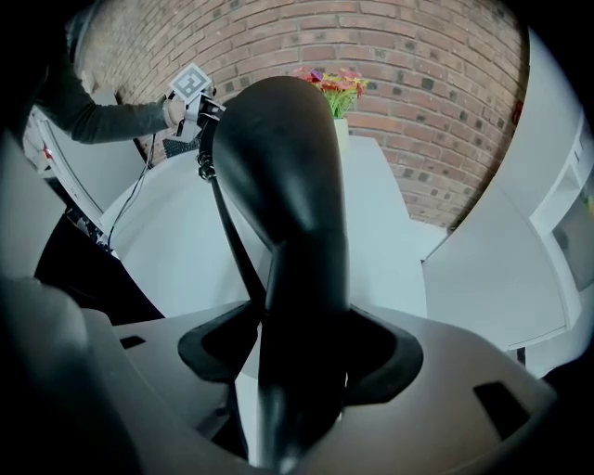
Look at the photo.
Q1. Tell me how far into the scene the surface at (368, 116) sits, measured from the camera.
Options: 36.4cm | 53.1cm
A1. 36.4cm

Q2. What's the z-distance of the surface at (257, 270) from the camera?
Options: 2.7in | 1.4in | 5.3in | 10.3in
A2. 5.3in

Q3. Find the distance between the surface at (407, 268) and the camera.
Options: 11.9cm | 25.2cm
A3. 11.9cm

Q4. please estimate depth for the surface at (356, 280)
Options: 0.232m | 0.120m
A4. 0.120m

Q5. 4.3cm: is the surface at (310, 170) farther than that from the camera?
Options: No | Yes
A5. Yes

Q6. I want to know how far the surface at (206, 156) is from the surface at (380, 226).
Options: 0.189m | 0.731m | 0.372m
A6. 0.372m

